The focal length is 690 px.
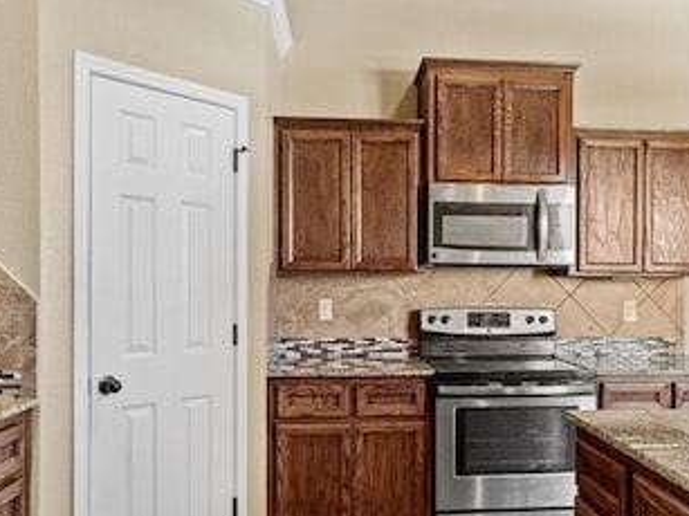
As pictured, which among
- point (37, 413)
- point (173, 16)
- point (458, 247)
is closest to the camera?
point (37, 413)

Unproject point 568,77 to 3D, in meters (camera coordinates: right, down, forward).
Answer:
(1.18, -0.94, 3.59)

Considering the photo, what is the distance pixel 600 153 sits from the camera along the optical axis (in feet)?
12.1

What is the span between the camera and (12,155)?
2456 mm

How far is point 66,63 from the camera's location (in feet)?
8.29

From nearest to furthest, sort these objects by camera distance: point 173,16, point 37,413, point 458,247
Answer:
1. point 37,413
2. point 173,16
3. point 458,247

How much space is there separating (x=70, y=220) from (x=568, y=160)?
2434 mm

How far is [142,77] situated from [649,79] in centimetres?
299

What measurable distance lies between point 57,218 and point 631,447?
6.55 ft

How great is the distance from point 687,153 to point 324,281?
2.11m

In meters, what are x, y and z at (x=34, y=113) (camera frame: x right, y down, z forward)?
(-1.06, -0.49, 2.46)

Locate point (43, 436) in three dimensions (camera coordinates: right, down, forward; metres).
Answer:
(-1.04, 0.62, 2.42)

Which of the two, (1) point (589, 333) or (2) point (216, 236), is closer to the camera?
(2) point (216, 236)

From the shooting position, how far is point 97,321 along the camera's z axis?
254 centimetres

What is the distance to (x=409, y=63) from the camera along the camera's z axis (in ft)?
13.2

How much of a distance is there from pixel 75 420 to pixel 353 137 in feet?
6.24

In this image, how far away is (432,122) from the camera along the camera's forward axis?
3.56 metres

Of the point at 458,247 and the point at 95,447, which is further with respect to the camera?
the point at 458,247

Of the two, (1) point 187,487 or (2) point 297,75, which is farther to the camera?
(2) point 297,75

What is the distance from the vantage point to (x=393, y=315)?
3.91 m

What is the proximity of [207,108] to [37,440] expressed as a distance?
144 centimetres

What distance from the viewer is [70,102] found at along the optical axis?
2526 millimetres

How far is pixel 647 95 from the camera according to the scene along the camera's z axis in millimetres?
4115
